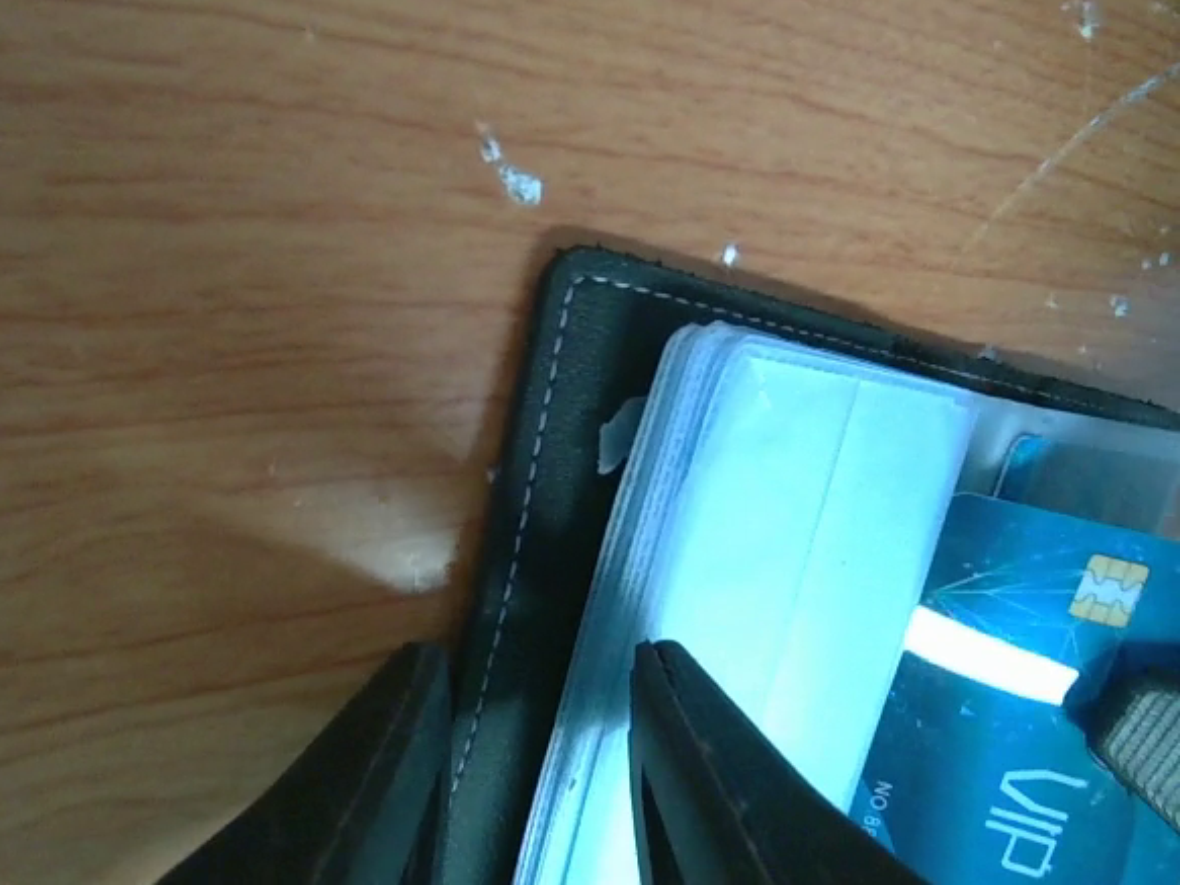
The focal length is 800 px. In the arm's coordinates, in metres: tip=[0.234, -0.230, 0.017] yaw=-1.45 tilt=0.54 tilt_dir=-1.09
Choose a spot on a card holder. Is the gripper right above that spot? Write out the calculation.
Card holder: pixel (610, 308)
Where the gripper would land: (513, 666)
Offset right in the picture ≈ 0.013 m
Offset up in the picture ≈ 0.044 m
Picture right, in the arm's axes = (cos(yaw), sin(yaw)) = (cos(-1.45), sin(-1.45)) = (0.121, -0.993)
Picture up, in the arm's axes = (-sin(yaw), cos(yaw)) = (0.993, 0.121)
Move = offset right · picture right + offset up · picture up = 0.013 · (0.121, -0.993) + 0.044 · (0.993, 0.121) = (0.045, -0.008) m
Target = tip + move = (0.234, -0.230) + (0.045, -0.008) = (0.279, -0.238) m
Distance to move = √(0.045² + (-0.008)²) = 0.046 m
Lined up (within 0.02 m)? 0.046 ≥ 0.02, so no
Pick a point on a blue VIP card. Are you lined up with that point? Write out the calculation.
Blue VIP card: pixel (984, 788)
Where the gripper would land: (513, 666)
Offset right in the picture ≈ 0.072 m
Offset up in the picture ≈ -0.033 m
Picture right, in the arm's axes = (cos(yaw), sin(yaw)) = (cos(-1.45), sin(-1.45)) = (0.121, -0.993)
Picture up, in the arm's axes = (-sin(yaw), cos(yaw)) = (0.993, 0.121)
Move = offset right · picture right + offset up · picture up = 0.072 · (0.121, -0.993) + (-0.033) · (0.993, 0.121) = (-0.024, -0.075) m
Target = tip + move = (0.234, -0.230) + (-0.024, -0.075) = (0.210, -0.305) m
Distance to move = √((-0.024)² + (-0.075)²) = 0.079 m
Lined up (within 0.02 m)? 0.079 ≥ 0.02, so no
